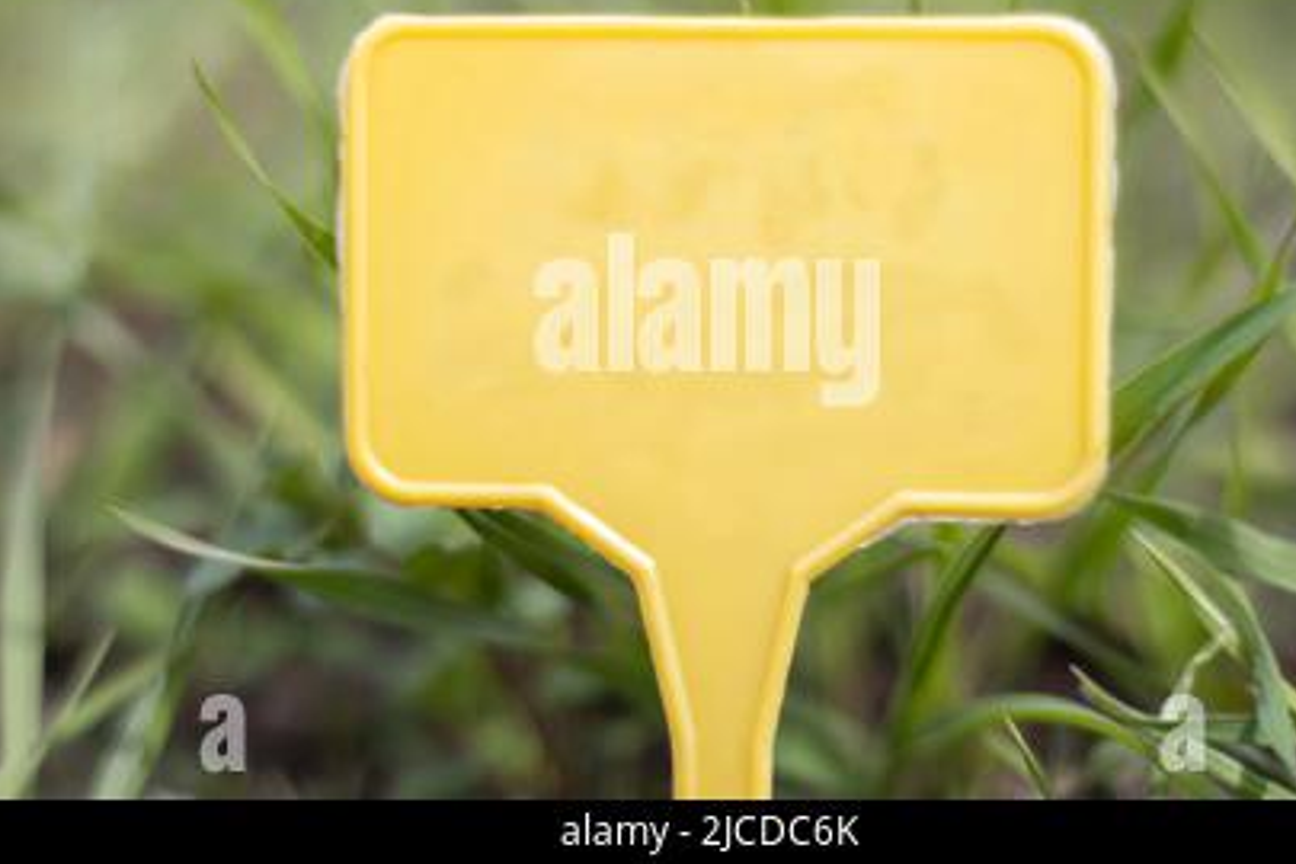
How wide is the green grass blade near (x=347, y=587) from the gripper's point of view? Approx. 0.3 centimetres
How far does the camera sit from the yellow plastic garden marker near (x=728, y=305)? Approx. 23.7 centimetres
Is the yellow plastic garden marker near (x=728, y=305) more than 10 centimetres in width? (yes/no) No
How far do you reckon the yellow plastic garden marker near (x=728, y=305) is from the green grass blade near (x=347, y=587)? Approx. 4.6 centimetres
